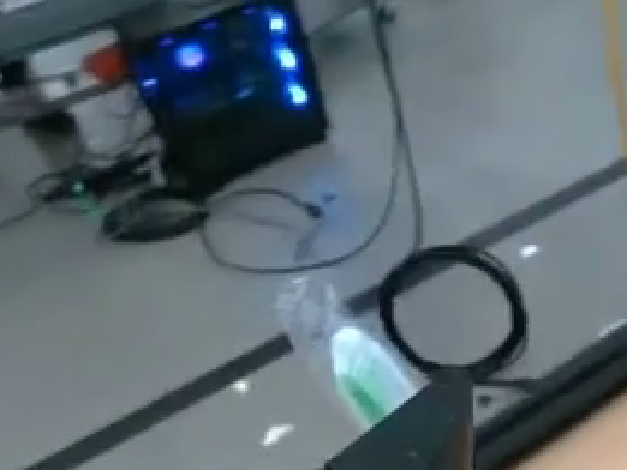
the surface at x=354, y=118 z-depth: 8.4 ft
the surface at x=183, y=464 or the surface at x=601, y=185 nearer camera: the surface at x=183, y=464
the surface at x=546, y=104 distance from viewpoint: 7.7 ft
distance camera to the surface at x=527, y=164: 6.8 ft
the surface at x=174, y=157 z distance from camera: 7.8 ft
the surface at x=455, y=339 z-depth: 5.1 ft
